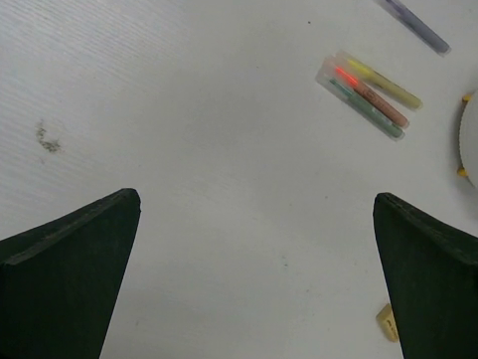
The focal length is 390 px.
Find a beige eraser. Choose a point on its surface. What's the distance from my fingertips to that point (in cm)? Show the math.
Where the fingertips would meet: at (253, 198), depth ≈ 14.9 cm
Beige eraser: at (386, 319), depth ≈ 39.3 cm
Forward = object depth - fingertip depth = 39.3 - 14.9 = 24.4 cm
Right of the fingertips ≈ 12.6 cm
Down from the fingertips ≈ 15.2 cm
Total distance = √(forward² + right² + down²) = √(24.4² + 12.6² + 15.2²) = 31.4 cm
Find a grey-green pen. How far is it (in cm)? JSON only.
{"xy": [355, 98], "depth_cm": 37.5}
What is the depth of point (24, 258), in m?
0.083
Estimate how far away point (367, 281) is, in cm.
39.3
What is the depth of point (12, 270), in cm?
7.8
